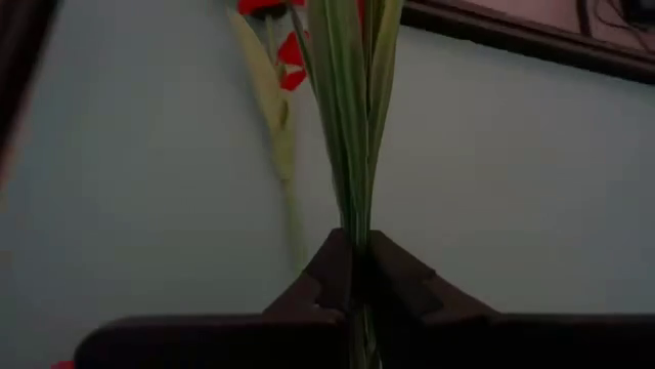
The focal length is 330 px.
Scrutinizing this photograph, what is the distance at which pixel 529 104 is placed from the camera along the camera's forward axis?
286mm

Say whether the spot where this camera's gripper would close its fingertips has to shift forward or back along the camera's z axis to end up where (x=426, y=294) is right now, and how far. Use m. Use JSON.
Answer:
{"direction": "back", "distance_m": 0.046}

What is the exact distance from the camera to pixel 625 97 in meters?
0.317

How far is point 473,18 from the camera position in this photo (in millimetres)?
279

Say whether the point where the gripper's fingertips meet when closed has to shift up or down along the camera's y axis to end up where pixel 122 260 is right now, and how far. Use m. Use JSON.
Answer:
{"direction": "down", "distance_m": 0.022}

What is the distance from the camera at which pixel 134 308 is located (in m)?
0.179

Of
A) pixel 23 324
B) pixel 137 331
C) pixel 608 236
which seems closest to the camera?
pixel 137 331

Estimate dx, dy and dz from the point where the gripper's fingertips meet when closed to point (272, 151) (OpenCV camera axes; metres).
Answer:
(-0.048, -0.043, 0.111)

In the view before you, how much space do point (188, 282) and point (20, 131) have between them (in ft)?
0.424

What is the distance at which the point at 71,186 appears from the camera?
0.187m

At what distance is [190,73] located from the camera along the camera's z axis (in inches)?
8.71

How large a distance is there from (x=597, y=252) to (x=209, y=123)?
1.011ft

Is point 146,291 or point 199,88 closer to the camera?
point 146,291

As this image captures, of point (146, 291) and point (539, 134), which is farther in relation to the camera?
point (539, 134)

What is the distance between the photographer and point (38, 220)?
0.588 feet

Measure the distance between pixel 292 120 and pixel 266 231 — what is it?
7.6 centimetres

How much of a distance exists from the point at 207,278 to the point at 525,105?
0.285 metres

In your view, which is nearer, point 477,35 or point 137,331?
point 137,331

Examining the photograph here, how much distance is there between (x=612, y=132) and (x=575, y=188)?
79mm

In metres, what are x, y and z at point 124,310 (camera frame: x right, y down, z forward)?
(-0.111, 0.066, 0.178)

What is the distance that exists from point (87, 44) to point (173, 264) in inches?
5.98

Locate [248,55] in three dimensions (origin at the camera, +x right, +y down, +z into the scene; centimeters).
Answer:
(-5.6, -9.0, 22.7)

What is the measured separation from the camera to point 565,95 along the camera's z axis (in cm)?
29.9

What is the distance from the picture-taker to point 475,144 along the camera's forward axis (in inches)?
10.27

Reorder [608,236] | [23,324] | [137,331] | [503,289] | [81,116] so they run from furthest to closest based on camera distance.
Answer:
[608,236]
[503,289]
[81,116]
[23,324]
[137,331]

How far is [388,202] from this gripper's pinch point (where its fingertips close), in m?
0.125

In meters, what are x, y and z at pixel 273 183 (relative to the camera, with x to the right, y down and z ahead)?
(-0.036, -0.002, 0.215)
